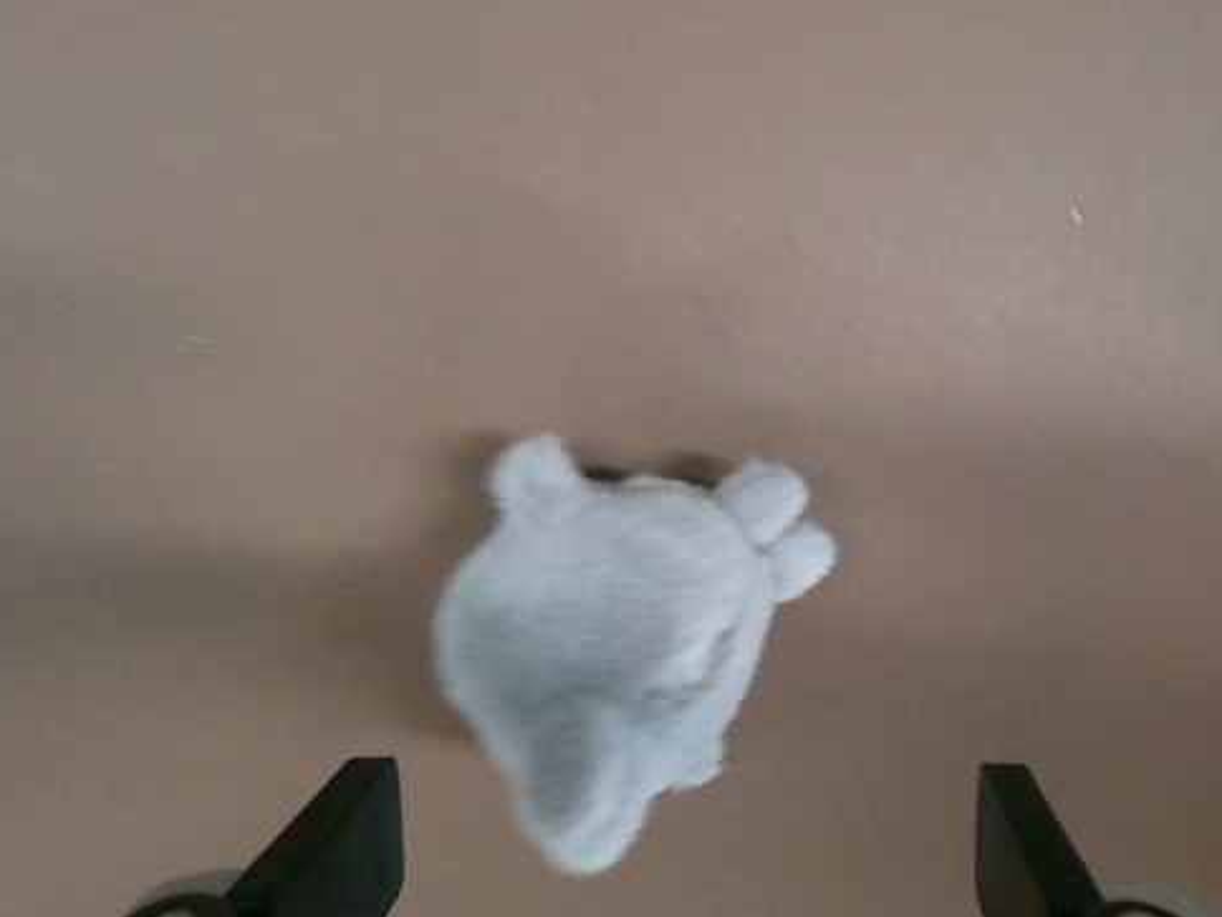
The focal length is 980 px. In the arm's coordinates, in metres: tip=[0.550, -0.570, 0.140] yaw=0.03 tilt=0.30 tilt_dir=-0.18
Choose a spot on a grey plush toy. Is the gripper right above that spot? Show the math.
Grey plush toy: at (612, 668)
Spot straight below the gripper: (615, 658)
Error right in the picture ≈ -0.001 m
Error up in the picture ≈ -0.002 m
Picture right, in the arm's axes = (cos(yaw), sin(yaw)) = (cos(0.03), sin(0.03)) = (1.000, 0.030)
Picture up, in the arm's axes = (-sin(yaw), cos(yaw)) = (-0.030, 1.000)
Move = error right × picture right + error up × picture up = -0.001 × (1.000, 0.030) + (-0.002) × (-0.030, 1.000) = (-0.001, -0.002) m
Goal = tip + move = (0.550, -0.570) + (-0.001, -0.002) = (0.549, -0.572) m
Distance to move = √((-0.001)² + (-0.002)²) = 0.002 m
Lined up (within 0.02 m)? 0.002 < 0.02, so yes
